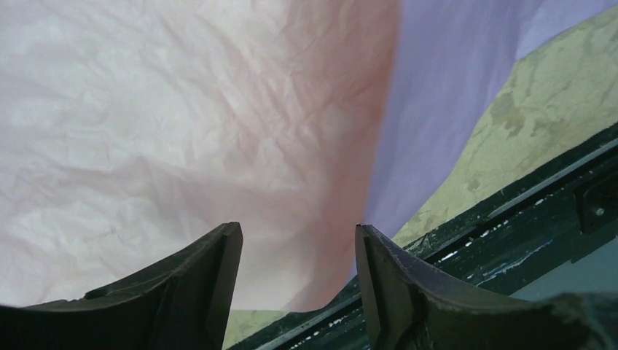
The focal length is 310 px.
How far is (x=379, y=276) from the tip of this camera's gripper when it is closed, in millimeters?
56

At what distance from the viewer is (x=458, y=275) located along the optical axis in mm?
343

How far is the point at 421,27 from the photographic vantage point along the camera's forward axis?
0.221m

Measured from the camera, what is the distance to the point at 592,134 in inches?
12.55

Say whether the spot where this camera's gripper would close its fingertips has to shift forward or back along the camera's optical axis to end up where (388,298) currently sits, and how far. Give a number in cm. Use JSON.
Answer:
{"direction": "back", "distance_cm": 5.8}

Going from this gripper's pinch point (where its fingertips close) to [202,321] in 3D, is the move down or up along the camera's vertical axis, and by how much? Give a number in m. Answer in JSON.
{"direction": "down", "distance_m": 0.020}

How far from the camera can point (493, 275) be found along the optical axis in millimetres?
355

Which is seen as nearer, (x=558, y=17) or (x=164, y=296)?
(x=164, y=296)

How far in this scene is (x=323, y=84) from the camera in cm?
22.2

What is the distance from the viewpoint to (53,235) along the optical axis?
21.3 cm

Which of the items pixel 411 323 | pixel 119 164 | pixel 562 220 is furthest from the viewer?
pixel 562 220

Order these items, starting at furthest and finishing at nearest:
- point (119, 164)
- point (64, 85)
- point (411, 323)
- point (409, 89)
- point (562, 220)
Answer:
point (562, 220) > point (409, 89) > point (119, 164) > point (64, 85) > point (411, 323)

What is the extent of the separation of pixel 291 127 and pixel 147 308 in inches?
6.98

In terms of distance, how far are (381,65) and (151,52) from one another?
15.2 cm

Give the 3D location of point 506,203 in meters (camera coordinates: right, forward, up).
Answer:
(0.202, 0.326, -0.027)

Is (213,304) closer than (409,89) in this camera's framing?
Yes

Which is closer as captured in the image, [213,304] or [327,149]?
[213,304]

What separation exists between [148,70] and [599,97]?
0.395 m

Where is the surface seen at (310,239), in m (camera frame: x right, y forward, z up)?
(-0.003, 0.273, -0.054)

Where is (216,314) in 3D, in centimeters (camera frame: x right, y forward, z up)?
(-3.4, 10.9, -4.8)

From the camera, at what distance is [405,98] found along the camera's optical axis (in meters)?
0.240

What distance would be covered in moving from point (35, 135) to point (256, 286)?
0.192 meters

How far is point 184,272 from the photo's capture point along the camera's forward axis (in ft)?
0.282

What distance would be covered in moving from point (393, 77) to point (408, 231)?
0.487ft

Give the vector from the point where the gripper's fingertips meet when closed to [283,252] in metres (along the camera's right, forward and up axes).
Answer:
(-0.019, 0.123, -0.040)

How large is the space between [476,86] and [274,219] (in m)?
0.197

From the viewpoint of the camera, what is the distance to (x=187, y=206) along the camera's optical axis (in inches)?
9.10
